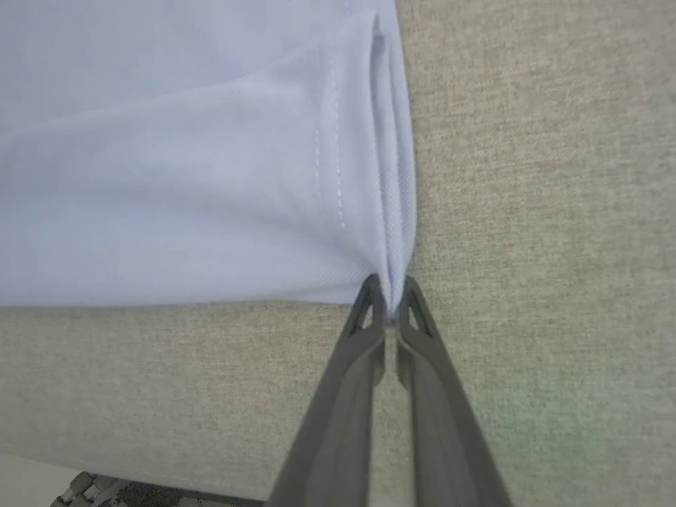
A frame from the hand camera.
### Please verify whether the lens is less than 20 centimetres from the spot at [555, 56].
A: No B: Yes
B

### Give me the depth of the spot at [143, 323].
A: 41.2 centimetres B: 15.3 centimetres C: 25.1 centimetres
B

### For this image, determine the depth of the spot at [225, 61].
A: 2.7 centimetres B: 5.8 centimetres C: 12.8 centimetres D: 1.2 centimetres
C

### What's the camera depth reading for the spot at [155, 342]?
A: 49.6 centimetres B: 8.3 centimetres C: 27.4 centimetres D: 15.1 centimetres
D

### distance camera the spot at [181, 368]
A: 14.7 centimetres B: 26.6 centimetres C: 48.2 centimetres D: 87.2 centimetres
A

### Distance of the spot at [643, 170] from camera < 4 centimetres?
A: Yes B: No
B

